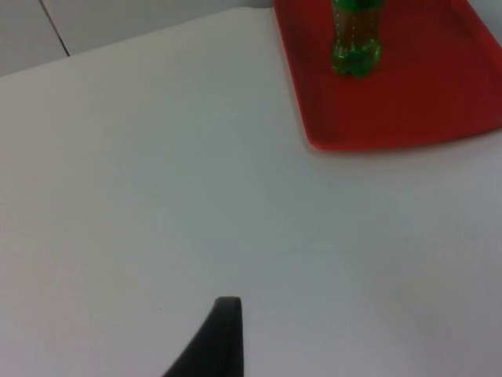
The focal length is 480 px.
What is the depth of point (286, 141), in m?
0.560
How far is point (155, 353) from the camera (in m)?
0.422
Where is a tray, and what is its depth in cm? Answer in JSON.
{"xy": [433, 90], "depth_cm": 57.6}
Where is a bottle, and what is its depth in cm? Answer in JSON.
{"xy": [356, 17], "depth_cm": 54.4}
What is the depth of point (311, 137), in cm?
54.0
